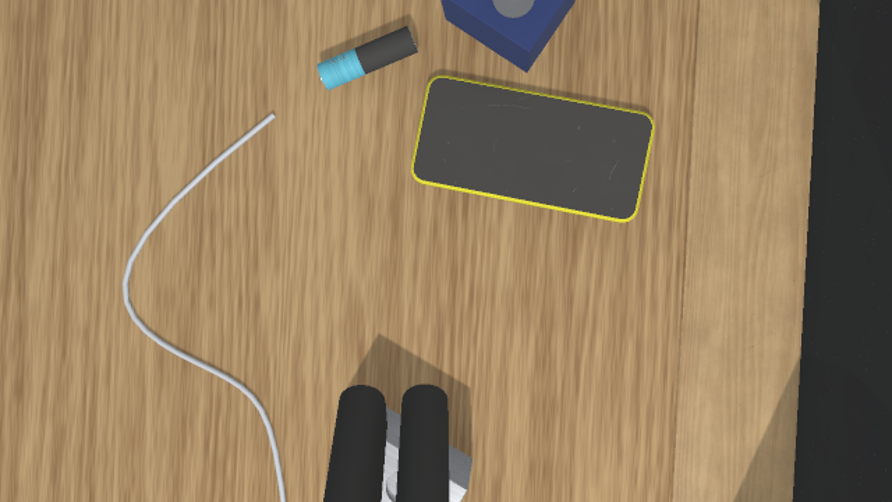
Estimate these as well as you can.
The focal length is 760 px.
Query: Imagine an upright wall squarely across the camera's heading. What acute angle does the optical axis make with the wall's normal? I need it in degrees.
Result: 86°
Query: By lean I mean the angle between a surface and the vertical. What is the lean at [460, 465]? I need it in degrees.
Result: 0°
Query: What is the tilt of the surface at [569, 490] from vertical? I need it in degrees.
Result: 90°
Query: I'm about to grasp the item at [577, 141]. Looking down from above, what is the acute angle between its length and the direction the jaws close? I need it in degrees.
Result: 12°
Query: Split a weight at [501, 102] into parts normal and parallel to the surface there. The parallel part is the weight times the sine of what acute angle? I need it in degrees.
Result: 0°
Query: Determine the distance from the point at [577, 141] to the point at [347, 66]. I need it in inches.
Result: 6 in
